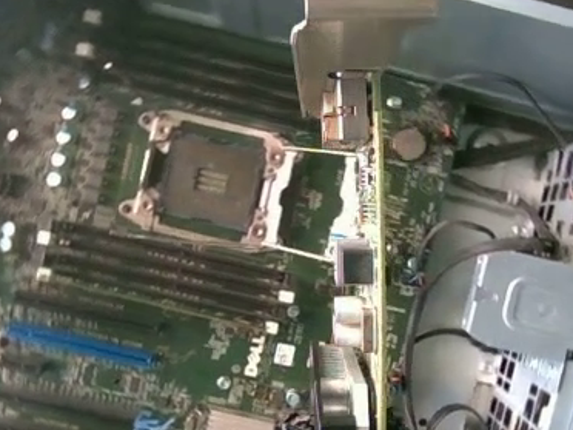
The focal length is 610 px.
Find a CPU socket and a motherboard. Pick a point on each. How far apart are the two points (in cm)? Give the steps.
CPU socket: pixel (214, 181), depth ≈ 37.4 cm
Motherboard: pixel (162, 239), depth ≈ 37.4 cm
Difference across the image ≈ 4.8 cm
Depth difference = 37.4 − 37.4 = 0.0 cm
Distance = √(difference across the image² + depth difference²) = √(4.8² + 0.0²) = 4.8 cm
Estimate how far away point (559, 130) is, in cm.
37.5
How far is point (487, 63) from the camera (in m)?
0.320
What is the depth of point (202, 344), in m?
0.380
